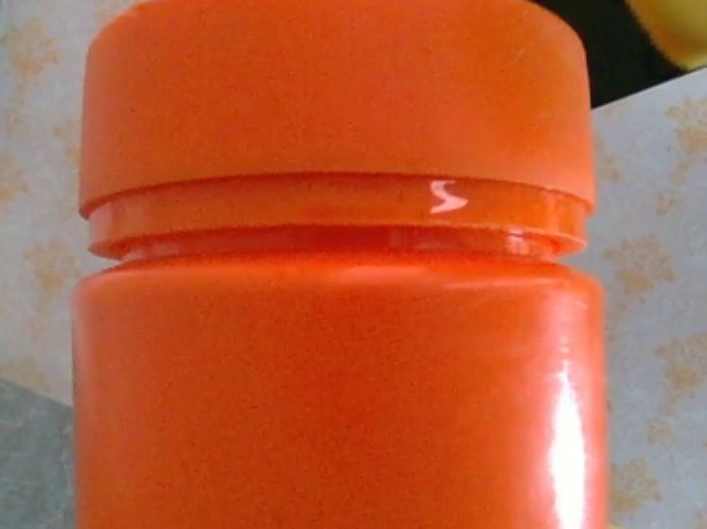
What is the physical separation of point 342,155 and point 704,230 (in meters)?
0.626

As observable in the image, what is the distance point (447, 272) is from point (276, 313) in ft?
0.041

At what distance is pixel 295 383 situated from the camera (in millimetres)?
51

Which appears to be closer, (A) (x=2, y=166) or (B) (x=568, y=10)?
(B) (x=568, y=10)

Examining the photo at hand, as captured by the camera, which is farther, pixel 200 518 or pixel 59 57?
pixel 59 57

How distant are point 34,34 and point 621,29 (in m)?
0.647

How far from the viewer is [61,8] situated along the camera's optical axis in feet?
2.160

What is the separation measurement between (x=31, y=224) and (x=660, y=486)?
0.621 metres

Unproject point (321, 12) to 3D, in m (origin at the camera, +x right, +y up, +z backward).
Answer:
(-0.002, 0.018, -0.053)

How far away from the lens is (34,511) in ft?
1.639

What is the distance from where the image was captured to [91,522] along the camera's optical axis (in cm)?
5.9

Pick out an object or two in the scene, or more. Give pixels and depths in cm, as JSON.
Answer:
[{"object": "glossy orange cylindrical bottle", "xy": [332, 496], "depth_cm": 5.1}]

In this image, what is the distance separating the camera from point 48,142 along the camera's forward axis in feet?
2.230

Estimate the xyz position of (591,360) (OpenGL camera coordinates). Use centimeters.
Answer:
(2.0, -0.8, -6.2)

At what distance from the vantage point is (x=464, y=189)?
55mm

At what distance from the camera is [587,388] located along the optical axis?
0.061 m

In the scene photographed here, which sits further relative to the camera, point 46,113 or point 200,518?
point 46,113

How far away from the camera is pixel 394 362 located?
2.00 inches
